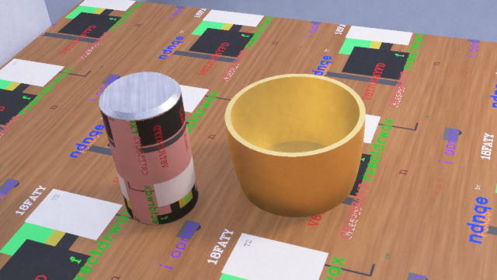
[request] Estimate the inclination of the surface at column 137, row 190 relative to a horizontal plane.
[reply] 90 deg
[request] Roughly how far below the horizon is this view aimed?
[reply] 38 deg
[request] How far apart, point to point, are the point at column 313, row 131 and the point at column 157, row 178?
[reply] 17.6 cm
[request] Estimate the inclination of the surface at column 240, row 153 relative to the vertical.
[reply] 1 deg
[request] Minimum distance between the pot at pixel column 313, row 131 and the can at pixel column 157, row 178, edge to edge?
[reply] 3.3 cm
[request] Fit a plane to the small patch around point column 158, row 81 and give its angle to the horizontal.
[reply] 0 deg
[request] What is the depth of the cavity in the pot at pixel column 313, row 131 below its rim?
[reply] 7.1 cm
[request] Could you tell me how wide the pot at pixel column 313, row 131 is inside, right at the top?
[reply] 11.1 cm
